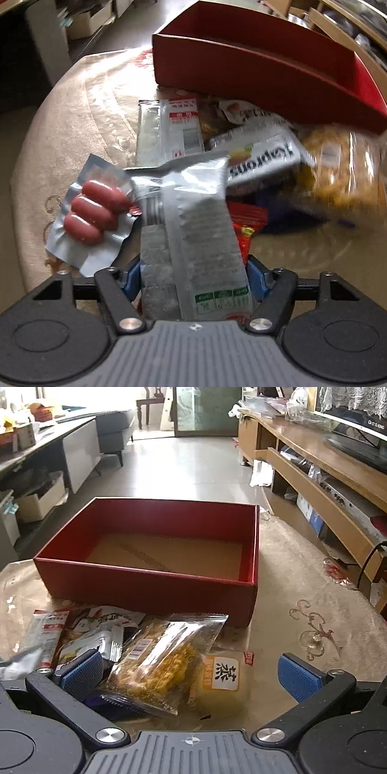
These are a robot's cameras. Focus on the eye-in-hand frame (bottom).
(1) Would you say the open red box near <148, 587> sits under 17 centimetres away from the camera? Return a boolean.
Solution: false
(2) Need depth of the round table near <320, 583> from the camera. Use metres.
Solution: approx. 0.355 metres
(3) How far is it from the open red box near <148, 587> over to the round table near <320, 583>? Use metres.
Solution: approx. 0.237 metres
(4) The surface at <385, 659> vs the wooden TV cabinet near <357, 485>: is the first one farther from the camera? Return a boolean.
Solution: false
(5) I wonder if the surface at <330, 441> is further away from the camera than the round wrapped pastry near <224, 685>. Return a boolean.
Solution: true
